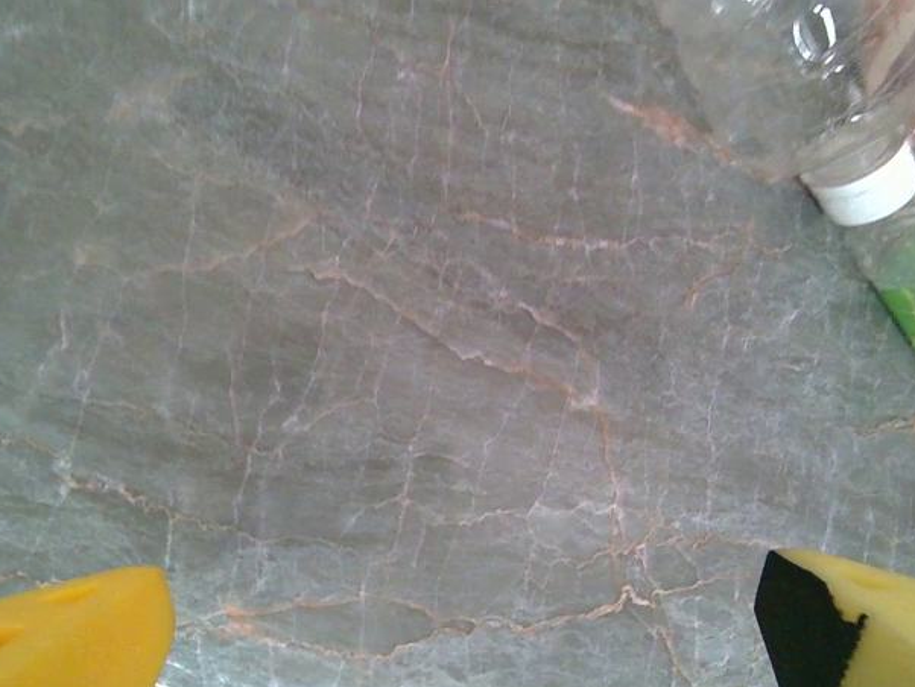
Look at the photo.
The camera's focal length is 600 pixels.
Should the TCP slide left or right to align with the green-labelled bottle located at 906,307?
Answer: Right
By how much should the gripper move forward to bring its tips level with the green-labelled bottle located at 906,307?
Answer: 140 mm
